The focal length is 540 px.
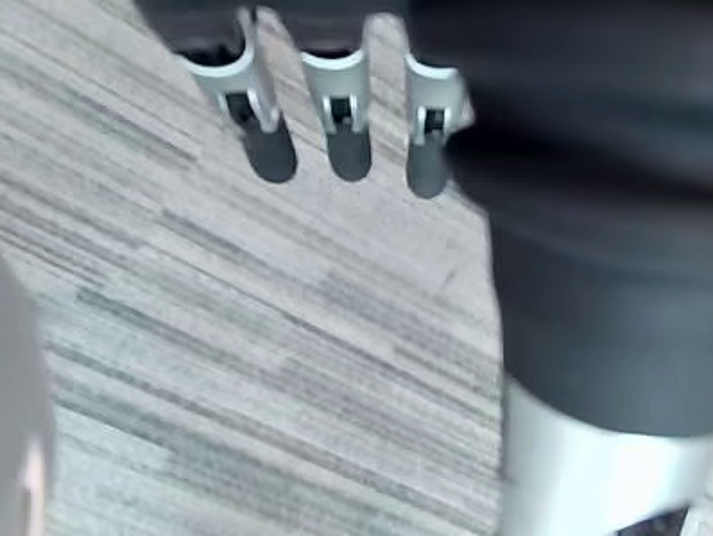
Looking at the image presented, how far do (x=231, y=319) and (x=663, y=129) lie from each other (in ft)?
1.522

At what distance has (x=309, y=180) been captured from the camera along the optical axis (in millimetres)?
538

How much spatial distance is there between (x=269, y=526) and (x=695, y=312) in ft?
1.557

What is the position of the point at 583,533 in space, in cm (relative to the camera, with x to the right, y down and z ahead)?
(4.2, 4.9, 9.4)

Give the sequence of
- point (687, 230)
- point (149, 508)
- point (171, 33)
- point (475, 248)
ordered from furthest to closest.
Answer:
point (475, 248), point (149, 508), point (171, 33), point (687, 230)

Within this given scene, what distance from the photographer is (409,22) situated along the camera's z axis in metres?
0.084

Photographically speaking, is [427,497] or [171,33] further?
[427,497]

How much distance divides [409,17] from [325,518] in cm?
47.7

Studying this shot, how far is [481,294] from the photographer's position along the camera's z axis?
55.3 cm

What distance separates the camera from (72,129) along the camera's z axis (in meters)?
0.500

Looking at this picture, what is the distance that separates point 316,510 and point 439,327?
0.203m

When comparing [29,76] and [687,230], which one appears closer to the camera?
[687,230]

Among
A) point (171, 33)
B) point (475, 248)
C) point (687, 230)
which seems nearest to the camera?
point (687, 230)

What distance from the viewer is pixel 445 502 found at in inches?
19.78

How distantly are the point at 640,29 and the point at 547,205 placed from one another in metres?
0.023

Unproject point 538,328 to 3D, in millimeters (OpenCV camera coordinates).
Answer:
(26, 9, 74)

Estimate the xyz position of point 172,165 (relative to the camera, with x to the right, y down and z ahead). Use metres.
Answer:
(-0.159, -0.089, 0.512)

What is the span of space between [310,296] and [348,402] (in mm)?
105

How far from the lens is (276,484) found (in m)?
0.480

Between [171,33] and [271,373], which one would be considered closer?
[171,33]

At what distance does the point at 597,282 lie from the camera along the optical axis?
0.069m

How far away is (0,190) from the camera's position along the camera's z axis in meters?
0.481

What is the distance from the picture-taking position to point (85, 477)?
1.505 ft
